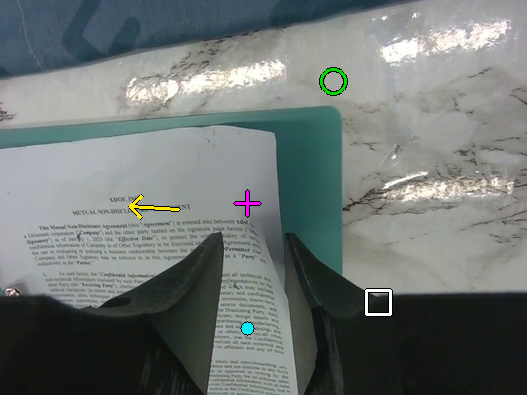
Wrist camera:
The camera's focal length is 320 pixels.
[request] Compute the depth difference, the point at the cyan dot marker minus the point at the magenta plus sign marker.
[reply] 3.1 cm
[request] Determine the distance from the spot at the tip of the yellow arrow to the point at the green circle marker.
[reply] 13.1 cm
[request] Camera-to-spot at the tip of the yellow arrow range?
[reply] 18.9 cm
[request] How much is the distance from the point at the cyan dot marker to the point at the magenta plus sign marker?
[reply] 8.5 cm
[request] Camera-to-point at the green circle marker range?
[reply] 14.3 cm
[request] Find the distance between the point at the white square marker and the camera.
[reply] 3.9 cm
